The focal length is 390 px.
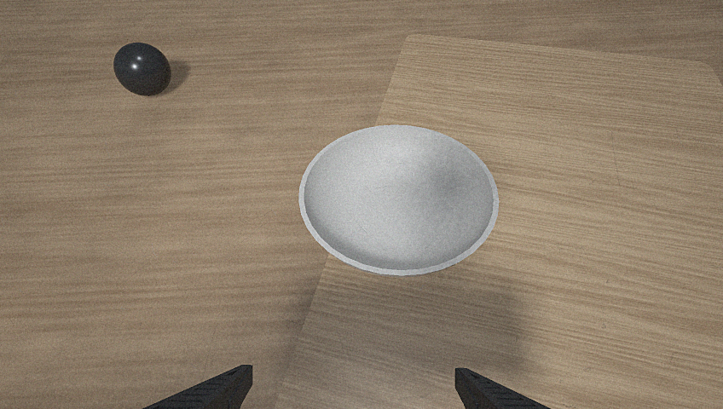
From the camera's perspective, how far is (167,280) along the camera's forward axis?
0.738 ft

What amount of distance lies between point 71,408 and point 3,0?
54.6 centimetres

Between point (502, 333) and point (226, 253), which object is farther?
point (226, 253)

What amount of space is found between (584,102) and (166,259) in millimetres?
333

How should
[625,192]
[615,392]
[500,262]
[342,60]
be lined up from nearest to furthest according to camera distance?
[615,392]
[500,262]
[625,192]
[342,60]

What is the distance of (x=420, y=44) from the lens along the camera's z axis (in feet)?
1.264

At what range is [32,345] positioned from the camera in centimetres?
20.3

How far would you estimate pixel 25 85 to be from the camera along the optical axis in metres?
0.357

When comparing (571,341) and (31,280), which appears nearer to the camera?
(571,341)

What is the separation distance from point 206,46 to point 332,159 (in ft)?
0.770

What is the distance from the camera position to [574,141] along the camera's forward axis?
29.0 centimetres

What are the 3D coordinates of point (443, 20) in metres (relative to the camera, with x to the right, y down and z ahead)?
(0.088, -0.196, 0.416)

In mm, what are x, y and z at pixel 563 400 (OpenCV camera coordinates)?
(93, 90, 180)

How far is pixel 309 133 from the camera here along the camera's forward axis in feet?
0.999

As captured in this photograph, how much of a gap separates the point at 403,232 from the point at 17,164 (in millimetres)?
290

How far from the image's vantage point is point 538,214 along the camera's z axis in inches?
9.78

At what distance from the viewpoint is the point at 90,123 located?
0.320 m

